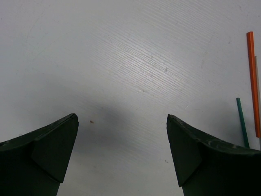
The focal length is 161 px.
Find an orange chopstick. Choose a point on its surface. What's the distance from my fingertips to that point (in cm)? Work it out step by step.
Where the fingertips would meet: pixel (121, 117), depth ≈ 14.9 cm
Orange chopstick: pixel (252, 82), depth ≈ 27.7 cm
Forward = object depth − fingertip depth = 27.7 − 14.9 = 12.8 cm
Right of the fingertips ≈ 22.5 cm
Down from the fingertips ≈ -4.7 cm
Distance = √(forward² + right² + down²) = √(12.8² + 22.5² + (-4.7)²) = 26.3 cm
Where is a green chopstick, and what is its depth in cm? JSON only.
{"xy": [242, 122], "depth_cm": 28.2}
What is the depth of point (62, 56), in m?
0.257
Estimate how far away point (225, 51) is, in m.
0.271
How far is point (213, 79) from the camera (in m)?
0.274
